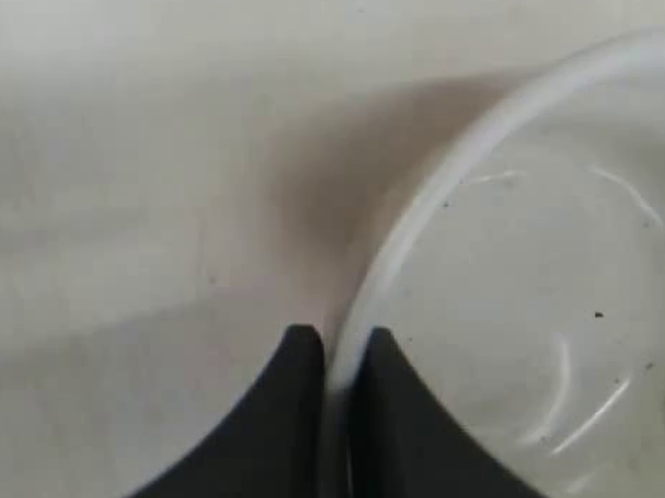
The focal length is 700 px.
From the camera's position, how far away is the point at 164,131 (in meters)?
0.140

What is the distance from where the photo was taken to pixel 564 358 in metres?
0.169

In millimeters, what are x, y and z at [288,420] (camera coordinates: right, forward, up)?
(-5, 86, -20)

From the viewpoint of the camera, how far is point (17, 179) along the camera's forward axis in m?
0.132

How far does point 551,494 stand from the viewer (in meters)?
0.168

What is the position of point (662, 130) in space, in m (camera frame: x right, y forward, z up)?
(0.065, 0.140, 0.024)

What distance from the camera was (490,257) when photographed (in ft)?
0.515

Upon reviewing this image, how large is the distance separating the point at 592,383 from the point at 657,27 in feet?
0.300

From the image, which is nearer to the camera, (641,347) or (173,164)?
(173,164)

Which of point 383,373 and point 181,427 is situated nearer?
point 383,373

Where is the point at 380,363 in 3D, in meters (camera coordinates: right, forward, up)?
(0.007, 0.103, -0.016)

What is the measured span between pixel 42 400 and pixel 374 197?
0.271 ft

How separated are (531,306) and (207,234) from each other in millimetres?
75

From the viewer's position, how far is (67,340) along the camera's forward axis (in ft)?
0.474

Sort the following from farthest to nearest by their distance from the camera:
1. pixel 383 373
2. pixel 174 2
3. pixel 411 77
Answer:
1. pixel 411 77
2. pixel 174 2
3. pixel 383 373

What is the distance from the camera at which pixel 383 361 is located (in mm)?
103

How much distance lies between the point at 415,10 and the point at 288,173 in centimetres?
4.6

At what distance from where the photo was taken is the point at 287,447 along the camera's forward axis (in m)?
0.079

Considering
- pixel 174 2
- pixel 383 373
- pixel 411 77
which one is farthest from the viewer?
pixel 411 77

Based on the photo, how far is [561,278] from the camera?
163mm

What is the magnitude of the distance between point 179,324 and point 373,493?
0.274ft

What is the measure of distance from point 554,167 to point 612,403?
5.9 cm
